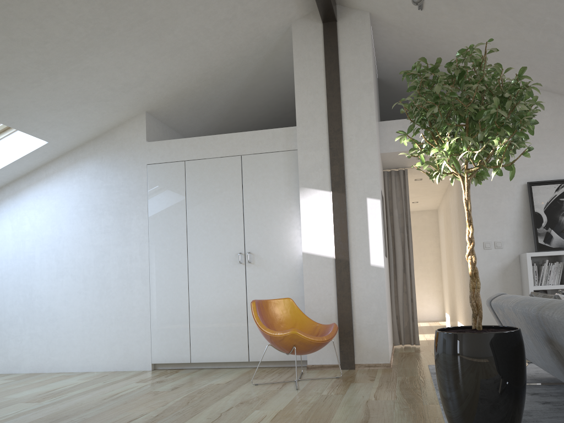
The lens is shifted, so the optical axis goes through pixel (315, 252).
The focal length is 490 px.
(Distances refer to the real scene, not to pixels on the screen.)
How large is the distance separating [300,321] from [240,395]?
1014 mm

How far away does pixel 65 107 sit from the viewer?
478 cm

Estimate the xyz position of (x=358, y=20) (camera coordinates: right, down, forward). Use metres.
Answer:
(0.43, -2.34, 4.92)

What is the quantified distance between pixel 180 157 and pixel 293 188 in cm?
131

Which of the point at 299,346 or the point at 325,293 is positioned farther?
the point at 325,293

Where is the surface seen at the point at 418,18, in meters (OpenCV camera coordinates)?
(0.99, -2.26, 4.72)

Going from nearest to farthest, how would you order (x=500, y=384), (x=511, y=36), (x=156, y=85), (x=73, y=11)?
(x=500, y=384)
(x=73, y=11)
(x=511, y=36)
(x=156, y=85)

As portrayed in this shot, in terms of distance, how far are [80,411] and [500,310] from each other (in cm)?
307

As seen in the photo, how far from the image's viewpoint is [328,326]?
4.39 m

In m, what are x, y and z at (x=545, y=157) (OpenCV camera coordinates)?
(2.48, -1.02, 5.28)

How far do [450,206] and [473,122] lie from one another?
17.8 ft

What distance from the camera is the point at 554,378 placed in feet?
12.6

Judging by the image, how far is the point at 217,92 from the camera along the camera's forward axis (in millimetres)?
5712

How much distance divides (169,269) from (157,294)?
0.30m

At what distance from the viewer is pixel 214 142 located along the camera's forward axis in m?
5.28

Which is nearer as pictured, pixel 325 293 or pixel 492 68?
pixel 492 68

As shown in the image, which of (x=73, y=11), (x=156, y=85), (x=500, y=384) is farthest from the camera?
(x=156, y=85)

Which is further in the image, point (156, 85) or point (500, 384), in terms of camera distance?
point (156, 85)

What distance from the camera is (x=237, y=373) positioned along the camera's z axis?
481 centimetres

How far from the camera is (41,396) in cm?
413

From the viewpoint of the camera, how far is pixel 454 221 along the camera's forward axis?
7207mm

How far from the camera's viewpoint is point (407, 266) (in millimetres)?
6248

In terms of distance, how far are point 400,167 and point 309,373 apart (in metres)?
3.04
